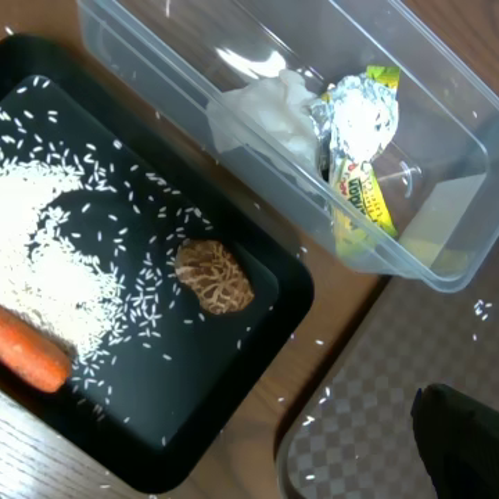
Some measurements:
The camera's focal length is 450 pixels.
**Question:** Can you tell me how I should move the hand, sideways, vertically and forward or back, to get to the white tissue?
**Answer:** Right 2.1 inches, then up 1.0 inches, then forward 11.3 inches

